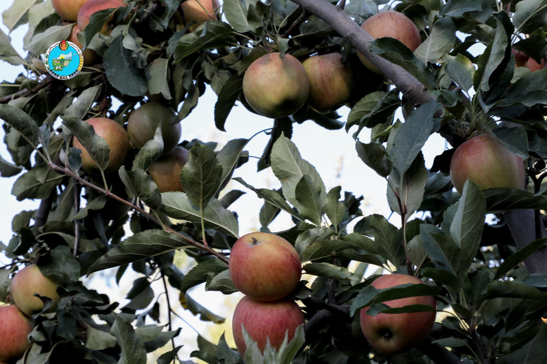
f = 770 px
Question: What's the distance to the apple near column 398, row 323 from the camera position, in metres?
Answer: 0.712 m

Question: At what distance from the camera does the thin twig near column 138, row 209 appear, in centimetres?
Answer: 80.1 cm

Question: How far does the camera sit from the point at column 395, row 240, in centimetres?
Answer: 77.3 cm

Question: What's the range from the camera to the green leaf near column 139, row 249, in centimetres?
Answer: 78.6 cm

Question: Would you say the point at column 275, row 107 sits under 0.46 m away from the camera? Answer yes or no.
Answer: No

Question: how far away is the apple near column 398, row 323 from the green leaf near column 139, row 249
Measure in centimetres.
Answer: 26.8 cm

